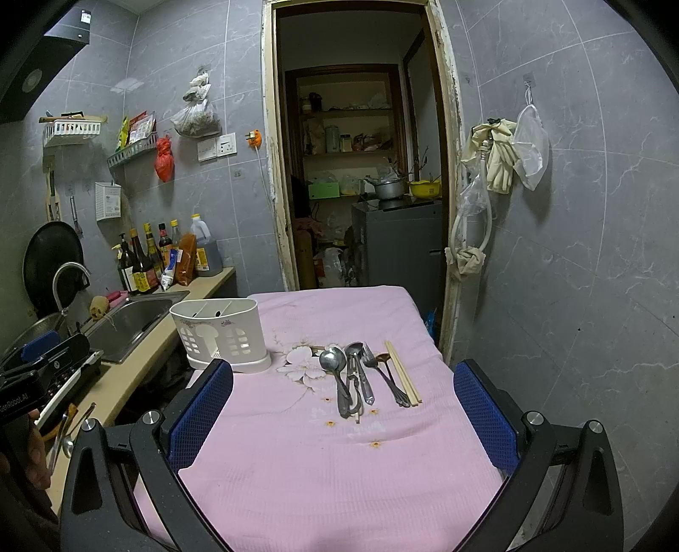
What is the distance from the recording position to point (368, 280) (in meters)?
1.475

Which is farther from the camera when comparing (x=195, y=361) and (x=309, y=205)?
(x=309, y=205)

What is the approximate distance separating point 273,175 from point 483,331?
43.32 inches

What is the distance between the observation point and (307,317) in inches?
24.32

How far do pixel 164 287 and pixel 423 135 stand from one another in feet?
6.010

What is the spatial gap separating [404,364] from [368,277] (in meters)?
1.034

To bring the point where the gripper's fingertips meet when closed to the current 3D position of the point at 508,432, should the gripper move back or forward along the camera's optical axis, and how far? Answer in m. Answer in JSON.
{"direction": "back", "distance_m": 0.070}

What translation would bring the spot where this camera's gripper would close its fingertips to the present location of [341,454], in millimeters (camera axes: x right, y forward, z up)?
(-1, 155, -178)

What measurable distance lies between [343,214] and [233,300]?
1830 mm

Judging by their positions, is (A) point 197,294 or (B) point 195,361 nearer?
(B) point 195,361

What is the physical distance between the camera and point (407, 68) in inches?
59.39

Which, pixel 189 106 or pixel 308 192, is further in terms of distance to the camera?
pixel 308 192

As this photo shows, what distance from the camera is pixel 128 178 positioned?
0.835 metres

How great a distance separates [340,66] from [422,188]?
4.549 ft

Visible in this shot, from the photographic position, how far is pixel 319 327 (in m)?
0.581

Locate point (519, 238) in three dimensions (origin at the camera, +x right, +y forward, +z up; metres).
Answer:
(0.600, 0.724, 0.162)

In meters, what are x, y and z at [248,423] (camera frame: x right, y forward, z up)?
(-0.139, 0.334, -0.205)

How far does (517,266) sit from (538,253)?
13.0cm

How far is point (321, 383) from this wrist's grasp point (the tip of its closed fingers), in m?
0.312

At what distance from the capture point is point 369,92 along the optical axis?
5.946 ft

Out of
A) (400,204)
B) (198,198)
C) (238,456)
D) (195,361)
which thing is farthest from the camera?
(400,204)

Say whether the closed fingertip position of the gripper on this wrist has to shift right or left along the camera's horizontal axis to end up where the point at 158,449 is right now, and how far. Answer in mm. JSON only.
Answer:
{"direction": "left", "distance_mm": 52}

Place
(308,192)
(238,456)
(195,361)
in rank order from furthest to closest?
(308,192) → (195,361) → (238,456)

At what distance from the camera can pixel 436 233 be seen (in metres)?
1.382

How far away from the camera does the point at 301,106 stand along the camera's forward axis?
1814mm

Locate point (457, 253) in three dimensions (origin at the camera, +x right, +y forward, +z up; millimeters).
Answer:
(441, 918, 125)

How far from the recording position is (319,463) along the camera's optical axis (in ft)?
0.895
